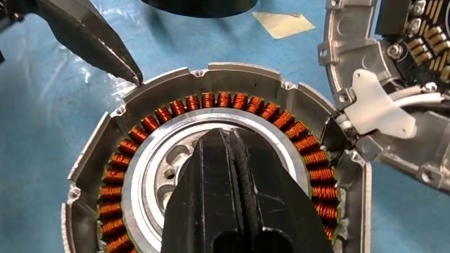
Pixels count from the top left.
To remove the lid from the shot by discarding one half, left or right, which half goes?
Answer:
Right.
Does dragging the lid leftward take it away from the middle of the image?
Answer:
No.
